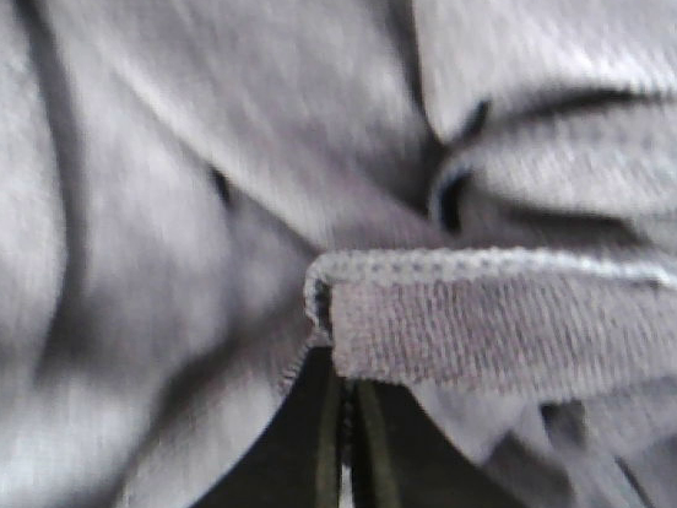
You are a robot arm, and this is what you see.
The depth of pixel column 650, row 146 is 8.9 centimeters.
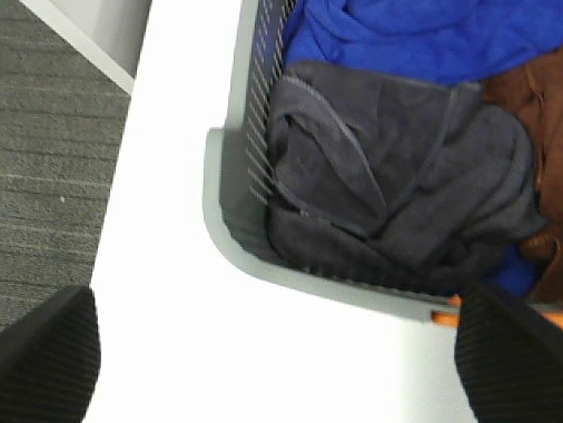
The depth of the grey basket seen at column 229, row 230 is 28.0 centimeters.
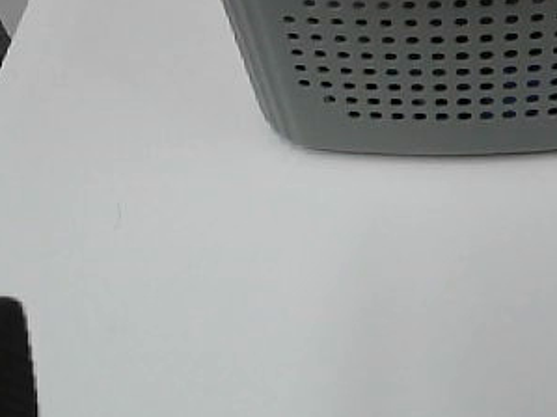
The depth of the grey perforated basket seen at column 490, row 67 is 38.3 centimeters.
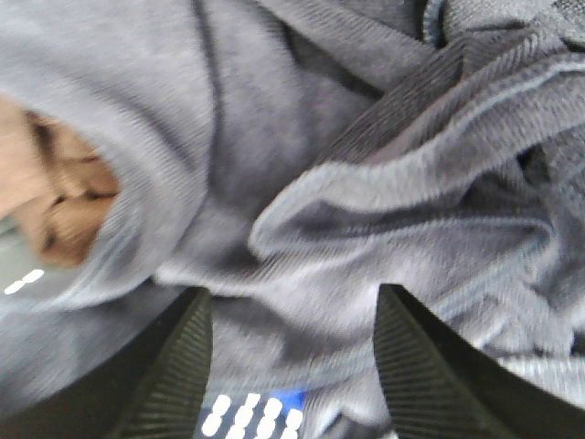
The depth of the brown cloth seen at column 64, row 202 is 18.4 centimeters.
